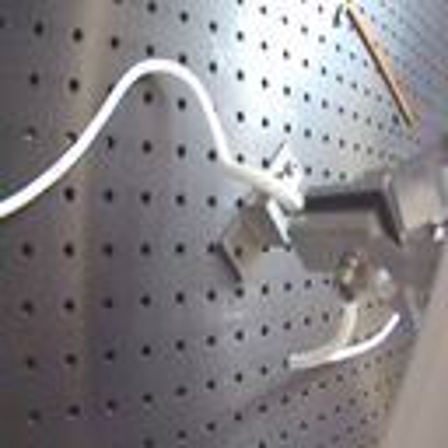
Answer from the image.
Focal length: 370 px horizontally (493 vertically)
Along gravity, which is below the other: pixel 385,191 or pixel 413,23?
pixel 413,23

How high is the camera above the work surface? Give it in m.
about 0.218 m

